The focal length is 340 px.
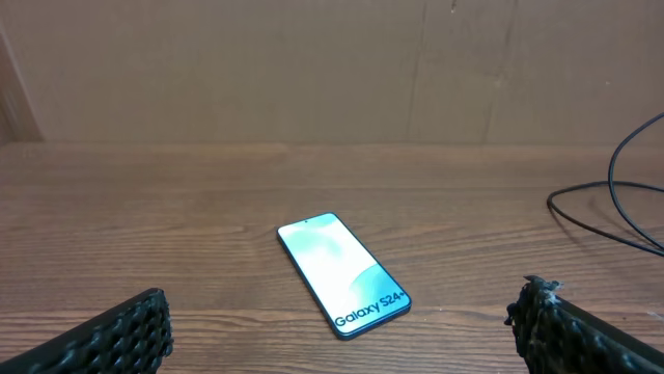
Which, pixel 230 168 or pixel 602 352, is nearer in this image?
pixel 602 352

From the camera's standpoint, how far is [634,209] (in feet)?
1.45

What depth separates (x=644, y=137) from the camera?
626 millimetres

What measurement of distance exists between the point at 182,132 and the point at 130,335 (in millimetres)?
583

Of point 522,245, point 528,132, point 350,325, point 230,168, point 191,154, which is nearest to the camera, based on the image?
point 350,325

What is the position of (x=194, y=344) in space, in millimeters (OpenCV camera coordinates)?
(-110, 125, 267)

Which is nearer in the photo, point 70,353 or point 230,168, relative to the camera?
point 70,353

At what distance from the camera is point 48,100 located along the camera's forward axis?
566mm

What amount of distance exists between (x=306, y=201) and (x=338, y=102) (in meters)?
0.21

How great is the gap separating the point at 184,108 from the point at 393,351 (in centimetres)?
51.1

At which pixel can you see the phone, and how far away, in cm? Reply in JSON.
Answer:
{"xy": [342, 275], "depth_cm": 32.6}

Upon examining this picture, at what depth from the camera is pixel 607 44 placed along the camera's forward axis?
0.55m

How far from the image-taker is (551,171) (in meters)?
0.53

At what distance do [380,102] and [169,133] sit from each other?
0.38 metres

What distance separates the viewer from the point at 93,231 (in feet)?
1.27

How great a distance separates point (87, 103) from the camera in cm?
57.1

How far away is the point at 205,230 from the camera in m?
0.39

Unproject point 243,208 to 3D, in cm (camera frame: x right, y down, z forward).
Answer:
(-11.5, 2.6, 43.4)
